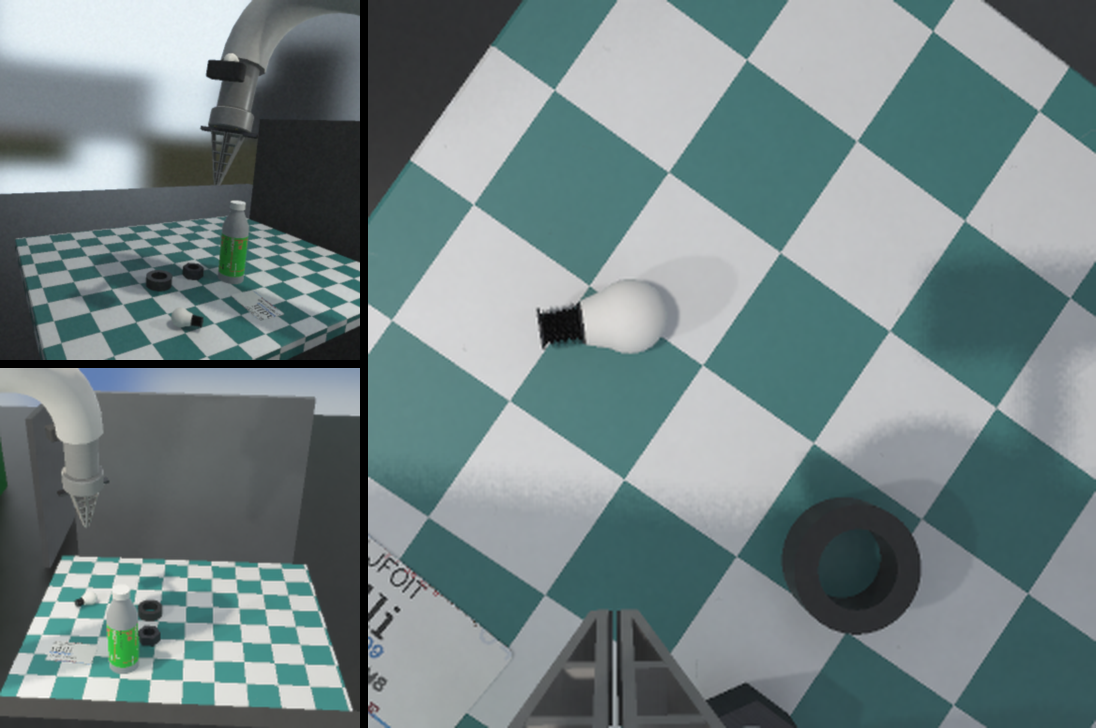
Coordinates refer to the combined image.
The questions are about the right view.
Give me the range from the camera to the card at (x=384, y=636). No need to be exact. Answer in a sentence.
The camera is separated from the card at (x=384, y=636) by 35 centimetres.

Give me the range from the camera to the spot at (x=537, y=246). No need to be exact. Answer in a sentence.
The camera is separated from the spot at (x=537, y=246) by 36 centimetres.

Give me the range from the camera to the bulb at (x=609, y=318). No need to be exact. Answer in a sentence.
The camera is separated from the bulb at (x=609, y=318) by 34 centimetres.

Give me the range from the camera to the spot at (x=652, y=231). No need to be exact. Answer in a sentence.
The camera is separated from the spot at (x=652, y=231) by 37 centimetres.

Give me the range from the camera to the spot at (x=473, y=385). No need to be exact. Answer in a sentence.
The camera is separated from the spot at (x=473, y=385) by 36 centimetres.

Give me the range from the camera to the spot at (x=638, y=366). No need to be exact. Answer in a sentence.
The camera is separated from the spot at (x=638, y=366) by 37 centimetres.

